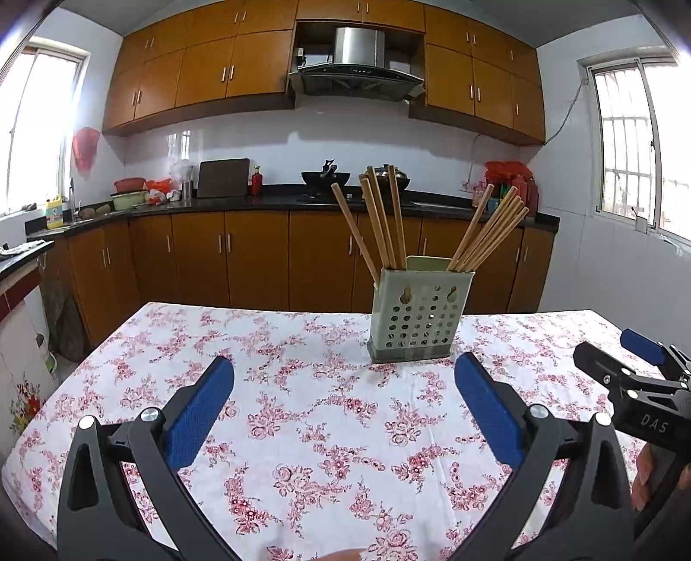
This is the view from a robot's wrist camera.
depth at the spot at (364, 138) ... 1.8 m.
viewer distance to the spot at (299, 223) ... 1.4 m.
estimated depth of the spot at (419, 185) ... 1.9 m.
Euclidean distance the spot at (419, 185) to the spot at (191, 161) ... 1.9 m.
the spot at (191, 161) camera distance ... 1.7 m.
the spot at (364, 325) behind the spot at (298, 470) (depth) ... 0.3 m.
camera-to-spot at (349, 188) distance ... 1.9 m.
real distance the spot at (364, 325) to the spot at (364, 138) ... 1.8 m.
